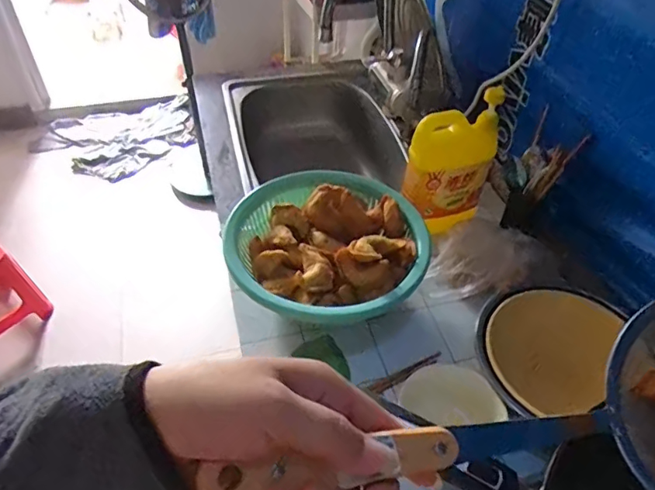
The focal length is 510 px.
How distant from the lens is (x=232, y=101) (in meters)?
1.153

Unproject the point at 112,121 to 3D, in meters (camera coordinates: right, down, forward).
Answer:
(-0.962, -0.553, 2.258)

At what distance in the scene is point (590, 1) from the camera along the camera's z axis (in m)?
0.672

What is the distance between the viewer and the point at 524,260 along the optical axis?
2.448ft

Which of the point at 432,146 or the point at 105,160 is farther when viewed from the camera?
the point at 105,160

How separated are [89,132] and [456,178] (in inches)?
78.56

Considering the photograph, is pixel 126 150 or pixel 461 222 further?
pixel 126 150

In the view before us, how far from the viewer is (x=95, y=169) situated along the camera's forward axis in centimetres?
205.5

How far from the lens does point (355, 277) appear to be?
67.2 cm

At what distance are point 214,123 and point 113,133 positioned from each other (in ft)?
4.819

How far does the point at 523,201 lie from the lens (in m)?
0.782

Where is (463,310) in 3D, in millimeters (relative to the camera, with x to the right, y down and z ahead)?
(201, 97, 748)

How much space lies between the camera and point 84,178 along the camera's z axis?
2.121m

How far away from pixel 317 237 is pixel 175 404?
1.756 feet

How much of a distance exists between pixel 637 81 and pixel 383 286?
16.38 inches

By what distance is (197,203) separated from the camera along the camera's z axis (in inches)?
82.14

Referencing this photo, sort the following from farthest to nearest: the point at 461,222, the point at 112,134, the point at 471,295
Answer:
the point at 112,134 > the point at 461,222 > the point at 471,295

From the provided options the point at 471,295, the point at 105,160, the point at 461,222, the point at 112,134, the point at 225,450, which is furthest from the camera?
the point at 112,134

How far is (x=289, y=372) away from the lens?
0.744 ft

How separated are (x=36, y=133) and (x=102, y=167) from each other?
15.39 inches

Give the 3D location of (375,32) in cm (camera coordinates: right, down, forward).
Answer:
(11.8, -52.6, 125.0)

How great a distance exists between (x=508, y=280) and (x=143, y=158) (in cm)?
177.3

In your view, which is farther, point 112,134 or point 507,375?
point 112,134
